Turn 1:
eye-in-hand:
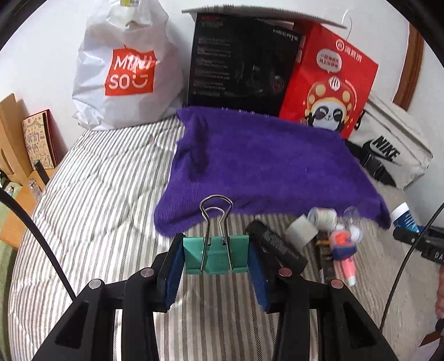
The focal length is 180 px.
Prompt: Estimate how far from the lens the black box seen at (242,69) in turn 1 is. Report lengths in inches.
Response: 12.1

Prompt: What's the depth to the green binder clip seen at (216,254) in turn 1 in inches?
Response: 4.1

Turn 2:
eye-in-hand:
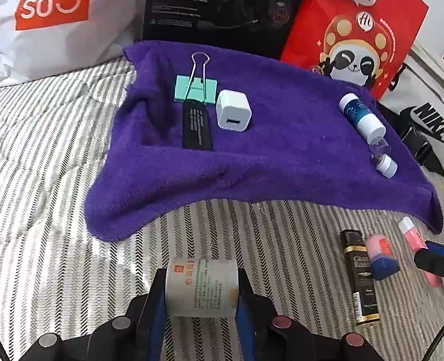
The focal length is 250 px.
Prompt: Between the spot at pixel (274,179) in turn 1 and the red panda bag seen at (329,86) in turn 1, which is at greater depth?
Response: red panda bag seen at (329,86) in turn 1

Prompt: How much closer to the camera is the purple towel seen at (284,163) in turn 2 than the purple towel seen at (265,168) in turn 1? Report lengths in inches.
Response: 4.3

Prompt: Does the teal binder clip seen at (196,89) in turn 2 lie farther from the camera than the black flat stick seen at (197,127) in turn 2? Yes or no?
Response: Yes.

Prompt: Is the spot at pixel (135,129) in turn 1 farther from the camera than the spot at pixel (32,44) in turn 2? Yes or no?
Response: Yes.

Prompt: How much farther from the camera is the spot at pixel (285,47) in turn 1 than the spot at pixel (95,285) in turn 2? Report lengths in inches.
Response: 6.1

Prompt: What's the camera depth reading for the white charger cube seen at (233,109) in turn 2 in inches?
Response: 8.2

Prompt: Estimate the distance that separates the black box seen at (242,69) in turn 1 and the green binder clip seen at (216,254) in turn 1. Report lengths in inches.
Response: 13.3

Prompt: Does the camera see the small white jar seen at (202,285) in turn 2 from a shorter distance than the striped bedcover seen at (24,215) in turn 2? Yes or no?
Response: Yes.

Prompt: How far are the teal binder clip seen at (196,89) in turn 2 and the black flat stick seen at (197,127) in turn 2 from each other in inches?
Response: 2.5

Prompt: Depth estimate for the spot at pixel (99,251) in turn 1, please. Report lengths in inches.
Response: 5.7

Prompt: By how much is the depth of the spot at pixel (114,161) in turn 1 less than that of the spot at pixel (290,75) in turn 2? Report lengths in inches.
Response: 2.9

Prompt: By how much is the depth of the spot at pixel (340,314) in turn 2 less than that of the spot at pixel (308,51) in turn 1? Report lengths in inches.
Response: 4.8

